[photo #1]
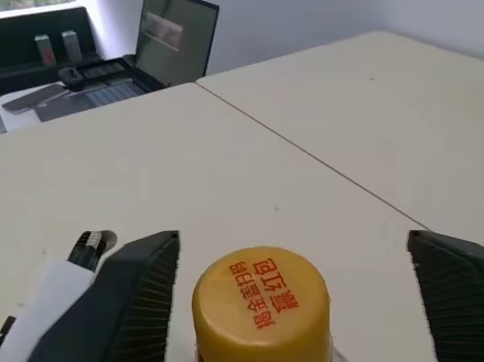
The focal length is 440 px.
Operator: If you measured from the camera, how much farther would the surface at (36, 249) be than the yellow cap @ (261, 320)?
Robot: About 27.1 cm.
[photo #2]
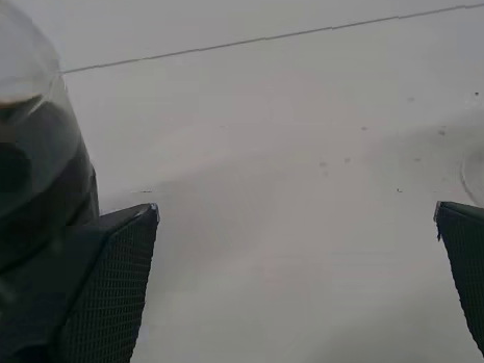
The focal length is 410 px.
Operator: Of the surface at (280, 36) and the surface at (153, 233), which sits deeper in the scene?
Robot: The surface at (280, 36).
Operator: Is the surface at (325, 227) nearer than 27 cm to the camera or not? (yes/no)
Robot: Yes.
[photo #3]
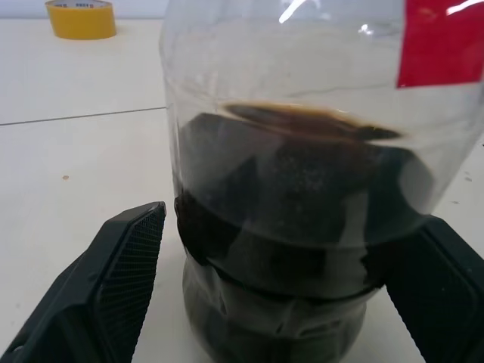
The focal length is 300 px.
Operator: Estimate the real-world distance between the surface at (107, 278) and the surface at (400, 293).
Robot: About 7.3 cm.
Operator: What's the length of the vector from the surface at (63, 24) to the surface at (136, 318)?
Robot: About 47.6 cm.
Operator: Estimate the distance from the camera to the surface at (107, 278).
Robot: About 6.2 cm.
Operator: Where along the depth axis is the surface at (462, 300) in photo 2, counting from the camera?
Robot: About 8.8 cm.
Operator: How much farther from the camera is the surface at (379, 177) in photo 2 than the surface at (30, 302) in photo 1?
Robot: 9.4 cm.
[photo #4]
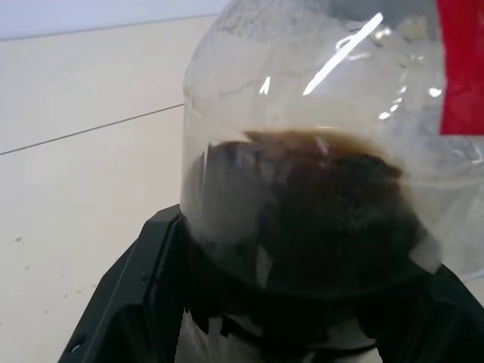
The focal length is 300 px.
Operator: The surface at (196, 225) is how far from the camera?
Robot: About 7.7 cm.
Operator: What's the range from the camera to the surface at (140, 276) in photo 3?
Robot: About 7.7 cm.
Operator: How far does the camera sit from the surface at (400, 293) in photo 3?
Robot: About 7.8 cm.
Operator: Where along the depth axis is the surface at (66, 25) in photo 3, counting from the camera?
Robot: About 40.9 cm.
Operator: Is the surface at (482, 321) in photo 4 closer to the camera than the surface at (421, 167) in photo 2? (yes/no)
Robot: Yes.
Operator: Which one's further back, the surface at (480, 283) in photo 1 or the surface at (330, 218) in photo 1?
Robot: The surface at (330, 218) in photo 1.
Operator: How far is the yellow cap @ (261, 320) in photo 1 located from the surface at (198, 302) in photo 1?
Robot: About 1.4 cm.
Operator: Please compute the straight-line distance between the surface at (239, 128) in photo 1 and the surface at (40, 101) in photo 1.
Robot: About 59.8 cm.
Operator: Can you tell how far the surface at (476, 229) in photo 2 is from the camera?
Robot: About 8.4 cm.
